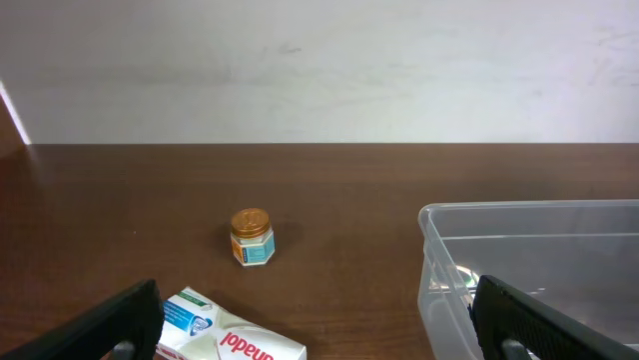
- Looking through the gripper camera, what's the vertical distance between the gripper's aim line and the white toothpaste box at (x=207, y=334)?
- down: 135 mm
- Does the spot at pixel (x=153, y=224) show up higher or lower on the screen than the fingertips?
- higher
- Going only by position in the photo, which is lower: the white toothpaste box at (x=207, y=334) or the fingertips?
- the white toothpaste box at (x=207, y=334)
